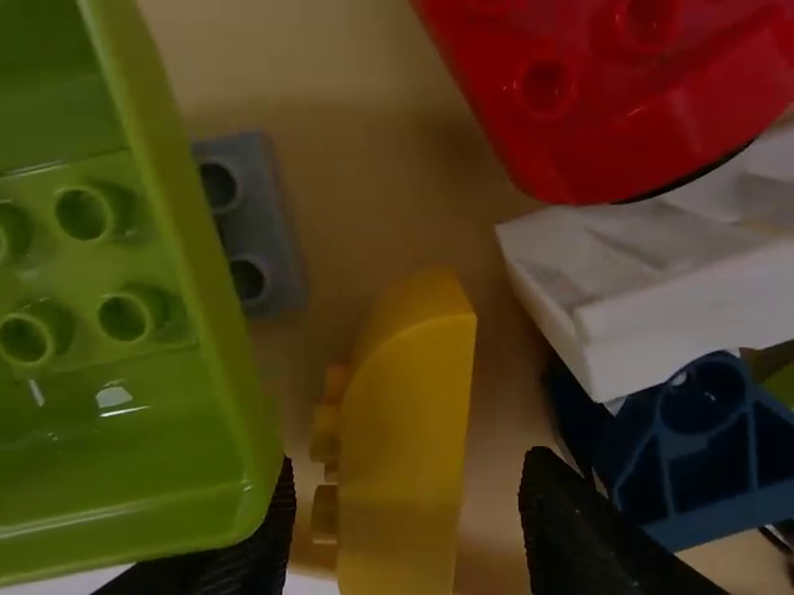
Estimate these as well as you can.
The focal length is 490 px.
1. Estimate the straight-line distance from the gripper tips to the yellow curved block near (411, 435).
21 mm
